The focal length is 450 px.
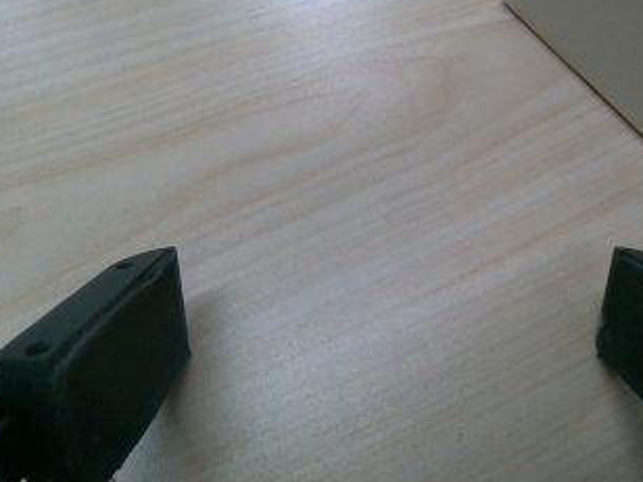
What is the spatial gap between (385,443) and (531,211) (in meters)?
0.064

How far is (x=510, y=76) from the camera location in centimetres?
13.0

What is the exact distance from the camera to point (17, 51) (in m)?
0.141

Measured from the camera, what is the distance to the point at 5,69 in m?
0.138

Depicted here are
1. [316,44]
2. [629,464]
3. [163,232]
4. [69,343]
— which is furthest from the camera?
[316,44]

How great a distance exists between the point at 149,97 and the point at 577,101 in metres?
0.122

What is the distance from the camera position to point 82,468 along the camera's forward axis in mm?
58

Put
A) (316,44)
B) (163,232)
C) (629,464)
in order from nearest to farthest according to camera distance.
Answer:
(629,464) → (163,232) → (316,44)

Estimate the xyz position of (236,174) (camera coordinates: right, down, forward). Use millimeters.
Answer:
(-21, -17, 117)

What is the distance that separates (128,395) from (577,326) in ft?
0.288

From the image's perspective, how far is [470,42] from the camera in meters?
0.137

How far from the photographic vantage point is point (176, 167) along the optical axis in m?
0.118

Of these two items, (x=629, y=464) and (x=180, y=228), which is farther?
(x=180, y=228)

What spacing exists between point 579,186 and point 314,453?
0.294 ft

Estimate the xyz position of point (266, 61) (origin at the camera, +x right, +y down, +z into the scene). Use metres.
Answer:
(-0.016, -0.054, 0.136)

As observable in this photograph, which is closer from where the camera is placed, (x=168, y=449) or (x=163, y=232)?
(x=168, y=449)

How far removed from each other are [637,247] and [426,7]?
0.098m

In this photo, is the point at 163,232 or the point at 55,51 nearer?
the point at 163,232

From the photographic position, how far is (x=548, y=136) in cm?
11.9

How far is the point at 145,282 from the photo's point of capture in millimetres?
73

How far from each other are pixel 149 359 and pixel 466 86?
109 mm

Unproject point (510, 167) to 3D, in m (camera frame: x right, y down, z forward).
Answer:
(0.049, -0.019, 0.115)

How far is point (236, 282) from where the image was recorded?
103 mm
